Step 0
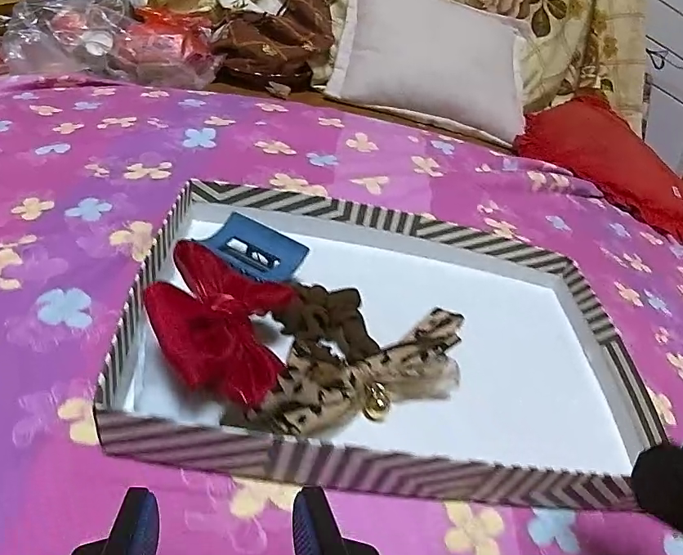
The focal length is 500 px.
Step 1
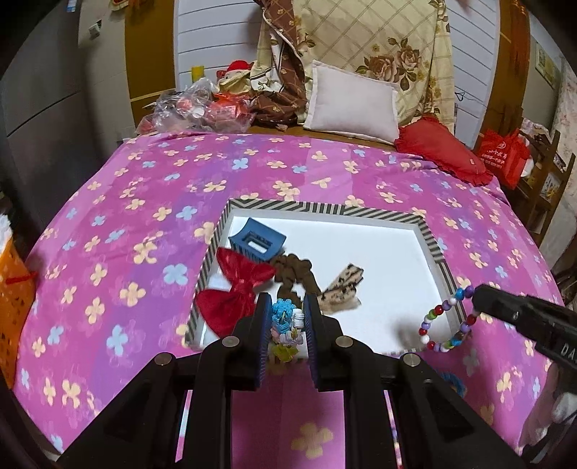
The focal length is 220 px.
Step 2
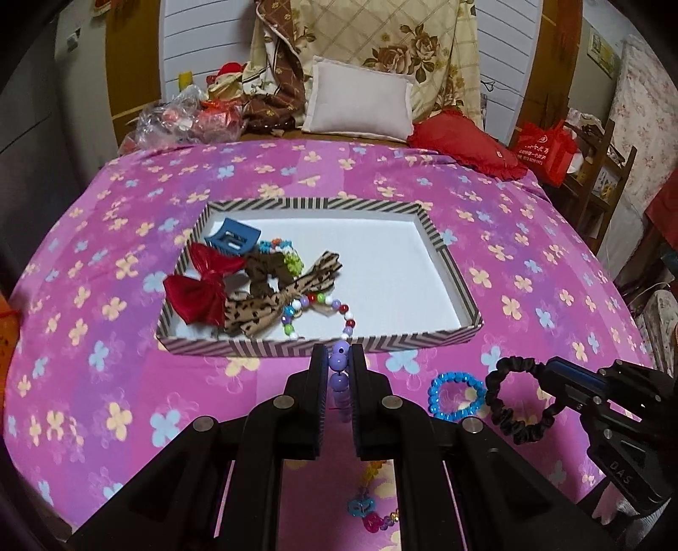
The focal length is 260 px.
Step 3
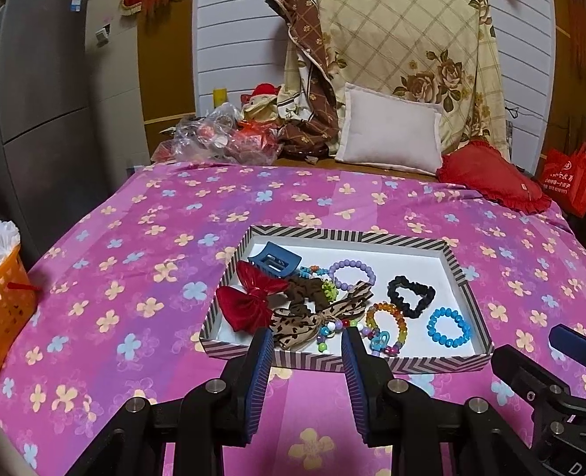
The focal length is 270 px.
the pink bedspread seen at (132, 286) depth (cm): 37.4
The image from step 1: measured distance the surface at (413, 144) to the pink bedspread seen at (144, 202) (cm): 87.8
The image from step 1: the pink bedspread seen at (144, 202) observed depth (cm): 38.1
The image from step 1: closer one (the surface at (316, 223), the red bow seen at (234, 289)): red bow seen at (234, 289)
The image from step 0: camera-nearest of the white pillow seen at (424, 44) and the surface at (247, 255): surface at (247, 255)
